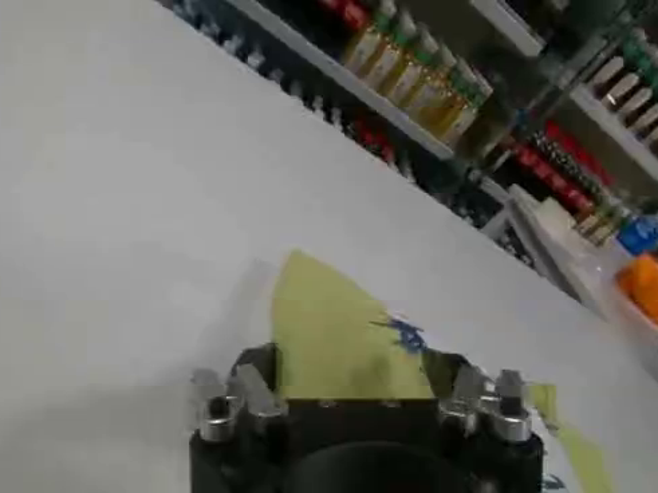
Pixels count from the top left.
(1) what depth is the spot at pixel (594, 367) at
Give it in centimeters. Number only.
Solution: 48.9
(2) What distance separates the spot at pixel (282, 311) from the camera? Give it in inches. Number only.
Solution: 9.7
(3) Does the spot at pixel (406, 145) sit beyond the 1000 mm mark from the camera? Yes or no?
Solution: yes
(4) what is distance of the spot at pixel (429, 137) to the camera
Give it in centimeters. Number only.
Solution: 125.3
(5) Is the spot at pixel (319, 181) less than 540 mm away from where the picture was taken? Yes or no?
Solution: yes
